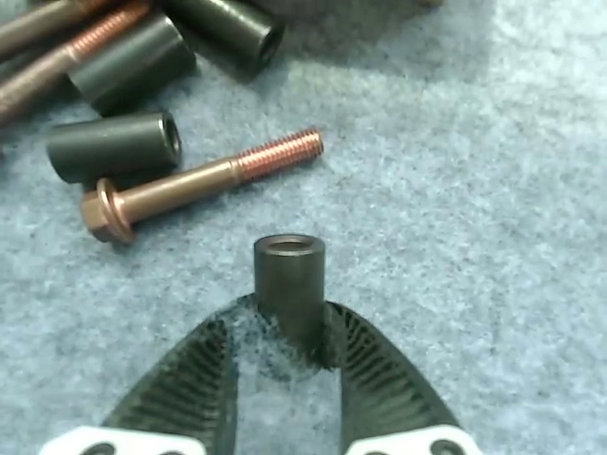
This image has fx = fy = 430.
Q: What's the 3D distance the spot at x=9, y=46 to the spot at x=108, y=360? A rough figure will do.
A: About 10 centimetres apart.
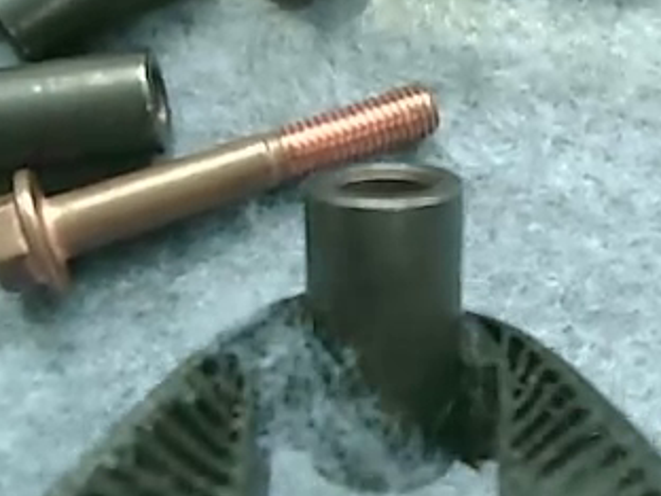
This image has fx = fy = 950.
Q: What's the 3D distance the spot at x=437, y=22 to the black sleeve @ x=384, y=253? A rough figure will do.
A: About 9 centimetres apart.
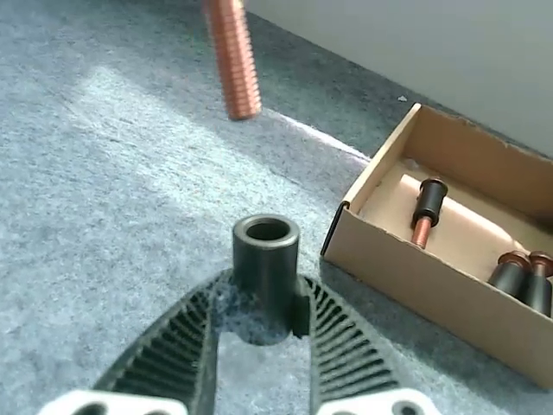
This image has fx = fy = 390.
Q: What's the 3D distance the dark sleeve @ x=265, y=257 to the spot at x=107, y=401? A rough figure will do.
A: About 4 centimetres apart.
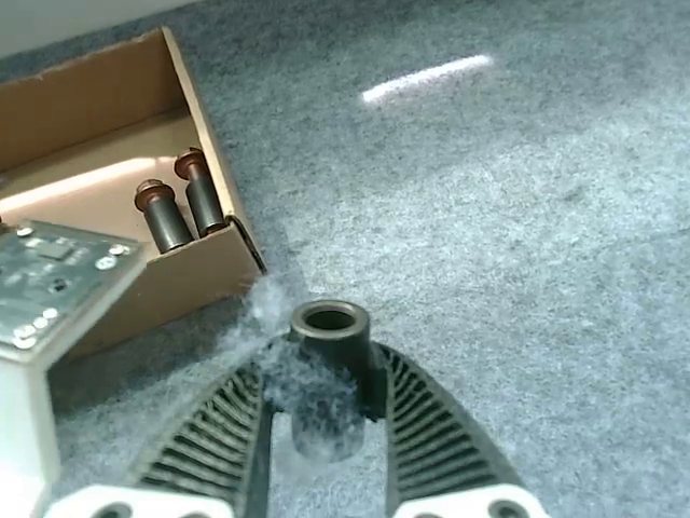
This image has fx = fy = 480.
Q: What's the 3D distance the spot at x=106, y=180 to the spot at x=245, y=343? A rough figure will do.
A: About 14 centimetres apart.
